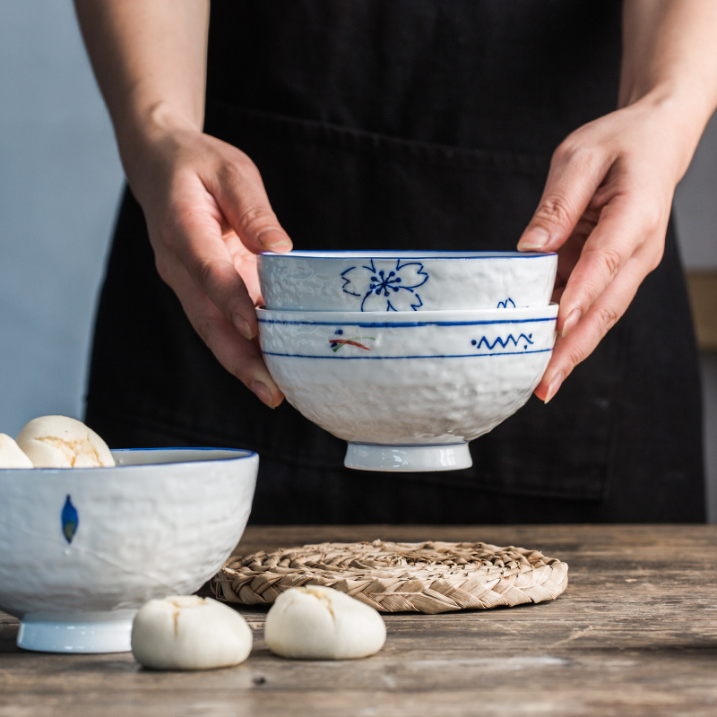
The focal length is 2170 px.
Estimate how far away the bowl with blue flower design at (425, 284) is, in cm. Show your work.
Edges: (259, 280), (555, 280)
Real size ≈ 11.3 cm
Size in the image = 555 - 259 = 296 px
Depth = focal length × real size / size in the image = 2170 × 11.3 / 296 = 82.8 cm
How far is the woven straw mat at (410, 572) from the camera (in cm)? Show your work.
Edges: (217, 572), (566, 581)
Real size ≈ 14.2 cm
Size in the image = √((566 - 217)² + (581 - 572)²) = 349 px
Depth = focal length × real size / size in the image = 2170 × 14.2 / 349 = 88.3 cm
